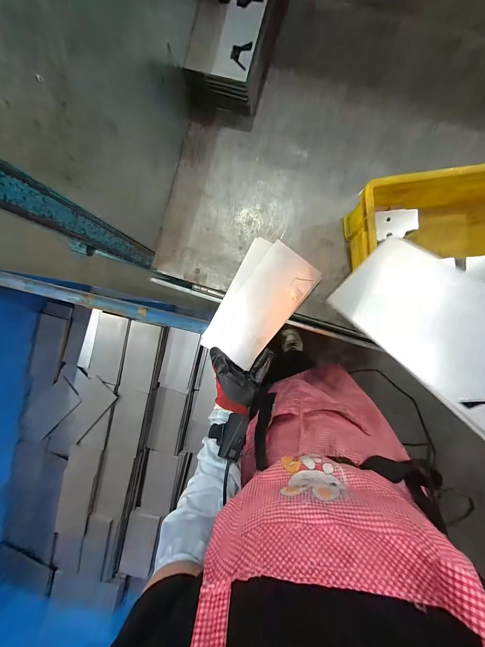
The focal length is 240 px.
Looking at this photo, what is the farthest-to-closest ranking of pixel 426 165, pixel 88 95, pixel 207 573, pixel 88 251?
pixel 426 165 → pixel 88 251 → pixel 88 95 → pixel 207 573

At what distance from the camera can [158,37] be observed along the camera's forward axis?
1.216 feet

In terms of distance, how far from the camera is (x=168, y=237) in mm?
543

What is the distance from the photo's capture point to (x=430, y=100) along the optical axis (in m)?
0.503

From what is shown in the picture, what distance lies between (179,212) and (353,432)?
1.852 feet

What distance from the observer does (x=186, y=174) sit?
535mm

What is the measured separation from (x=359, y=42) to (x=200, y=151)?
14.66 inches

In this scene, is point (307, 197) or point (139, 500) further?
point (139, 500)

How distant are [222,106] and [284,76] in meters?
0.145

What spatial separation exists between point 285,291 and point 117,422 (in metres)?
0.855

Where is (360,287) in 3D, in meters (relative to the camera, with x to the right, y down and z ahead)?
(0.170, -0.052, 0.349)

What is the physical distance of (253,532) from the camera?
212 mm

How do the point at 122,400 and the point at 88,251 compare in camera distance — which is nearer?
the point at 88,251

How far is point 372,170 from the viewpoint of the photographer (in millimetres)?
521

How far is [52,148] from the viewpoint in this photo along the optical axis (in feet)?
0.844

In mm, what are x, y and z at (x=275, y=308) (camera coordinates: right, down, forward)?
(70, -32, 523)

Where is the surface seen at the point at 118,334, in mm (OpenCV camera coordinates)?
(-470, 43, 919)

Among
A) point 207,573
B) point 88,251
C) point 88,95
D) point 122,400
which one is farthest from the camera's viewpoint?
point 122,400

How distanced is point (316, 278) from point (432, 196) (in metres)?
0.239

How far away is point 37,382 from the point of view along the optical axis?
3.039 ft

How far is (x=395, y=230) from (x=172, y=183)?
1.550 feet

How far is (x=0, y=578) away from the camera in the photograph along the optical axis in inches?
36.82
